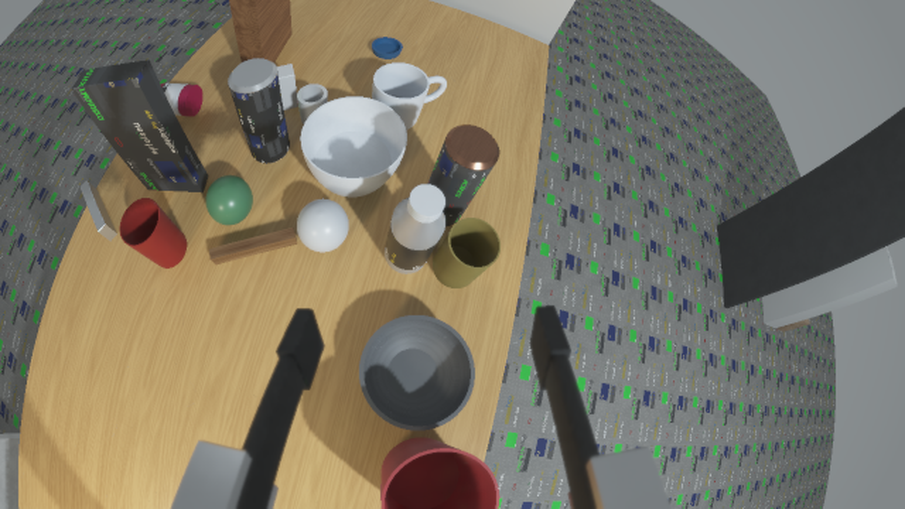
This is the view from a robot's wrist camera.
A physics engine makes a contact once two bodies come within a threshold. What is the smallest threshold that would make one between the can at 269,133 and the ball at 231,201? 42 mm
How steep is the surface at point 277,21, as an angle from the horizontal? 90°
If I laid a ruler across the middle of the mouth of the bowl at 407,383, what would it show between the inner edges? 105 mm
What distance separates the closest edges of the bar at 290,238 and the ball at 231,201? 21 mm
